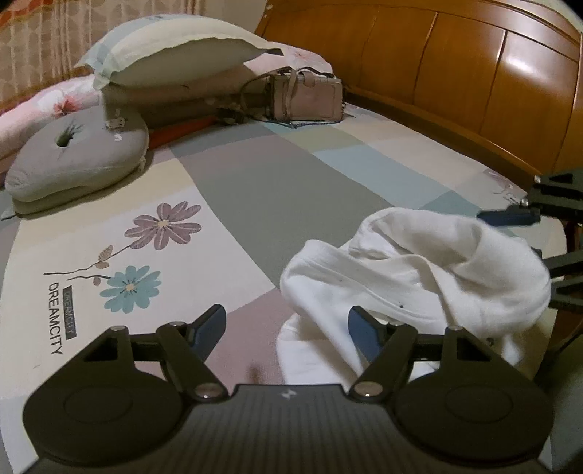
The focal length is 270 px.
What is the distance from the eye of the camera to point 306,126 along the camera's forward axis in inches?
25.72

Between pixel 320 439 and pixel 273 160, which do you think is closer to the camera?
pixel 320 439

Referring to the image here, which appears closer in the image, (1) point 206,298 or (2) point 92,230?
(1) point 206,298

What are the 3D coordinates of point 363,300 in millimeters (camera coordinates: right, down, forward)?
(49, 36, 171)

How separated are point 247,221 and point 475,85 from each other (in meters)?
0.779

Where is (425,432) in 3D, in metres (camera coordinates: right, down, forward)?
(0.027, 0.037, 0.039)

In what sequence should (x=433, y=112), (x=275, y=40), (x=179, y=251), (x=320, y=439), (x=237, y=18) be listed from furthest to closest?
(x=237, y=18) → (x=275, y=40) → (x=433, y=112) → (x=179, y=251) → (x=320, y=439)

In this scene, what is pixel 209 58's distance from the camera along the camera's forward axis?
1.588 feet

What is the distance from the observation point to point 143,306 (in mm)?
240

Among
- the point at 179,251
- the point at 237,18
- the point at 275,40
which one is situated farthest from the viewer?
the point at 237,18

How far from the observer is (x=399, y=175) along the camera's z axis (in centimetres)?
48.7

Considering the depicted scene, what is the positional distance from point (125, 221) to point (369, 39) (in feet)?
3.354

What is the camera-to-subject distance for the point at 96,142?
1.258 feet

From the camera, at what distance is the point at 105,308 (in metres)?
0.230

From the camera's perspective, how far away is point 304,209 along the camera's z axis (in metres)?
0.375

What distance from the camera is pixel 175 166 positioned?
45.3cm

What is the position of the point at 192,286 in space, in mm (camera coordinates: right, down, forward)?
(-98, 42, 265)

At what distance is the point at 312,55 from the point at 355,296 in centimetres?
98.7

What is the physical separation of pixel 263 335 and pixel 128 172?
379 mm

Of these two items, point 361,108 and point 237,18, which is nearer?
point 361,108

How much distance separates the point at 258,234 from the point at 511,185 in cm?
68.9

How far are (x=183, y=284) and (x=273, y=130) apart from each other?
473mm

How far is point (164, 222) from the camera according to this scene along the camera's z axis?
338 millimetres
